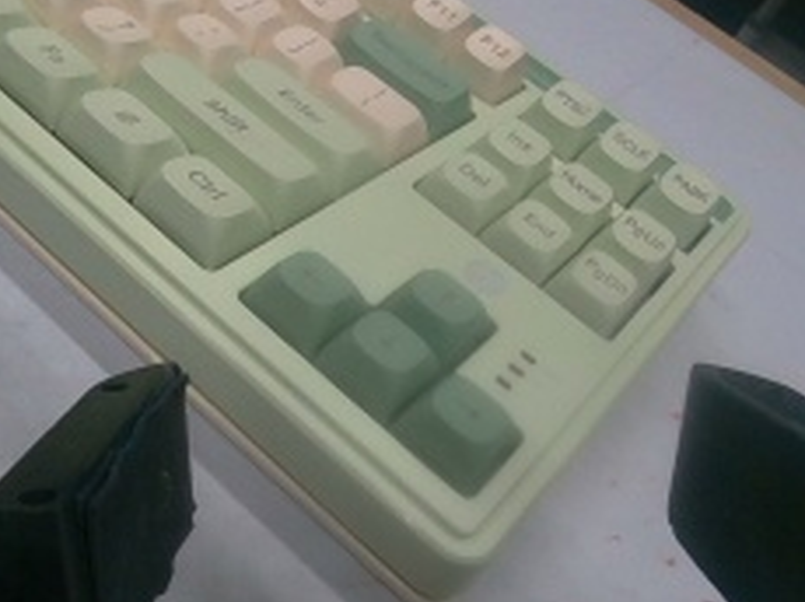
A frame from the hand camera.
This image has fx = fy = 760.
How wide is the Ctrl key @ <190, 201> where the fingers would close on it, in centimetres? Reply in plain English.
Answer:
The Ctrl key @ <190, 201> is roughly 2.2 cm across.
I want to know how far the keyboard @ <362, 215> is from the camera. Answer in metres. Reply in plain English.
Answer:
The distance between the lens and the keyboard @ <362, 215> is 0.167 m.
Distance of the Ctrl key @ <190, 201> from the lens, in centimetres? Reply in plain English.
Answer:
From the lens, the Ctrl key @ <190, 201> is about 14.6 cm away.
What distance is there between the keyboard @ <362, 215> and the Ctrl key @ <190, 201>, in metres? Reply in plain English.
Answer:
Straight-line distance, the keyboard @ <362, 215> to the Ctrl key @ <190, 201>: 0.039 m.
